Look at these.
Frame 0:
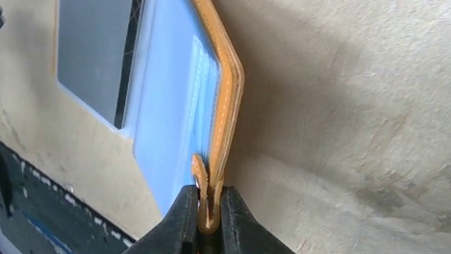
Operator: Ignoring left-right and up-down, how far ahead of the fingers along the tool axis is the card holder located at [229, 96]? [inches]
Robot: 0.6 in
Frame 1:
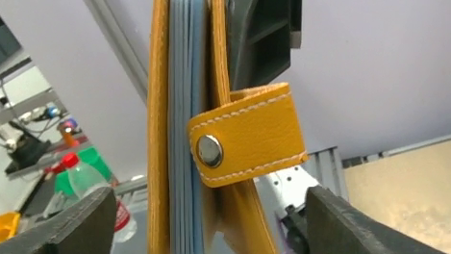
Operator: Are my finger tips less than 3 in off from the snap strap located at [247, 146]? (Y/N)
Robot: Y
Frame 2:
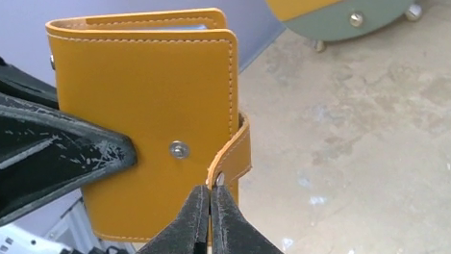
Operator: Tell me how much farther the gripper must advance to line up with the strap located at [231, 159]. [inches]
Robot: 0.4 in
